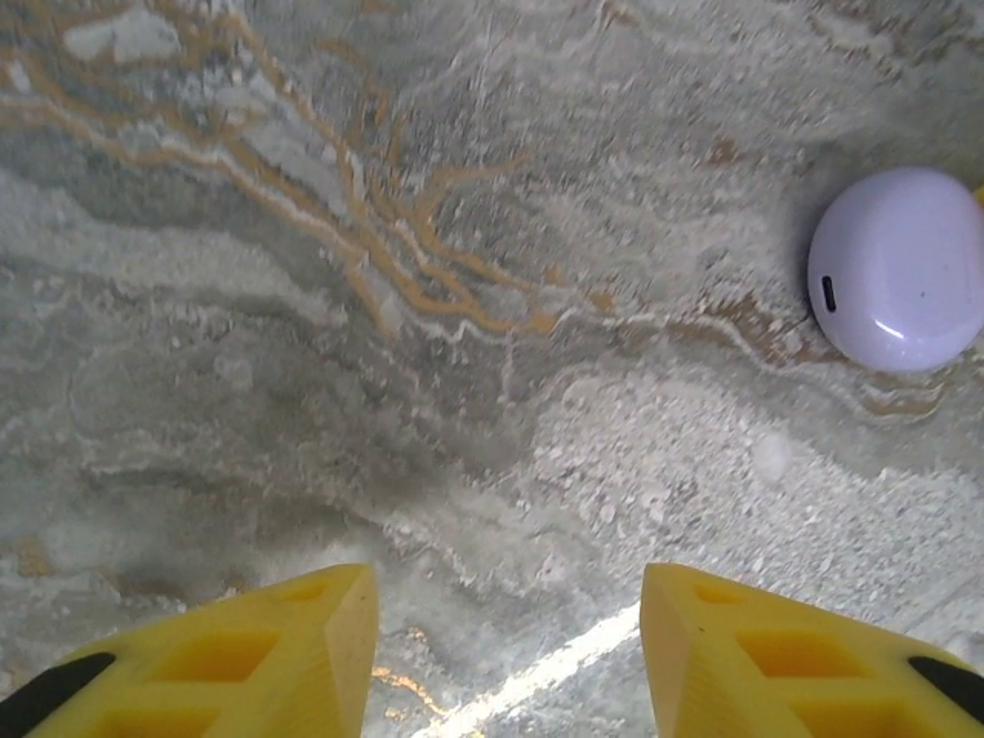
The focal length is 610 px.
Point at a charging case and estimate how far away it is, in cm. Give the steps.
Position in the image: (900, 269)
Opposite edges: (894, 168), (894, 371)
Size in the image = 371 - 168 = 203 px
Physical size ≈ 4.8 cm
Depth = focal length · physical size / size in the image = 610 · 4.8 / 203 = 14.4 cm
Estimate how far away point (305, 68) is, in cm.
10.9
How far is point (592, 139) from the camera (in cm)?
13.0
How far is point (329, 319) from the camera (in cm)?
11.2
